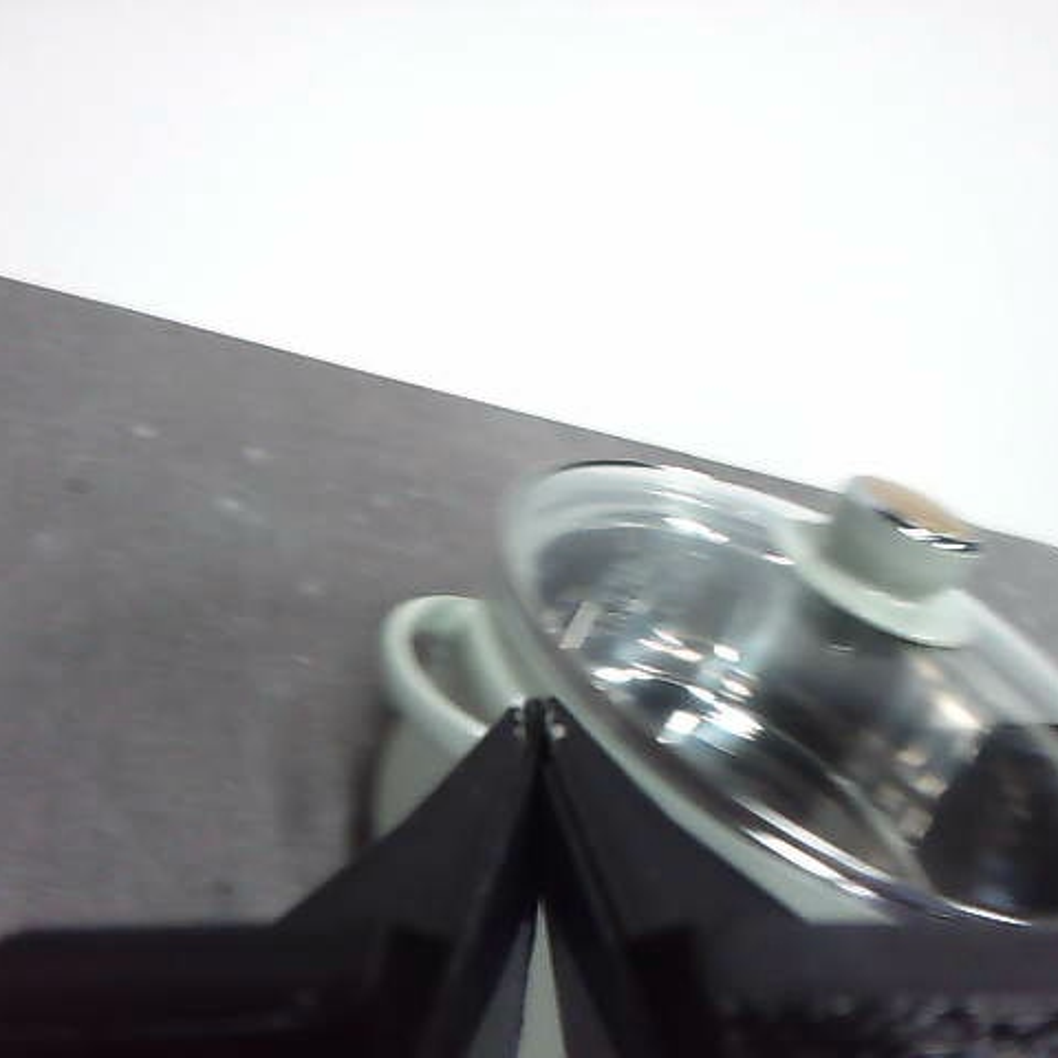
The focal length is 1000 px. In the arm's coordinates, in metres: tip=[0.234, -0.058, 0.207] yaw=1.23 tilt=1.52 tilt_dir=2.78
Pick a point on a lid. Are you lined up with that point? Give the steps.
Lid: at (876, 776)
Where the gripper would land if lowered vertically: below the image
Offset right in the image ≈ 0.203 m
Offset up in the image ≈ 0.235 m
Image right, in the arm's axes = (cos(yaw), sin(yaw)) = (cos(1.23), sin(1.23)) = (0.334, 0.942)
Image up, in the arm's axes = (-sin(yaw), cos(yaw)) = (-0.942, 0.334)
Move = offset right × image right + offset up × image up = 0.203 × (0.334, 0.942) + 0.235 × (-0.942, 0.334) = (-0.154, 0.270) m
New position = tip + move = (0.234, -0.058) + (-0.154, 0.270) = (0.080, 0.212) m
Length of the move = √((-0.154)² + 0.270²) = 0.311 m
Lined up (within 0.02 m)? 0.311 ≥ 0.02, so no
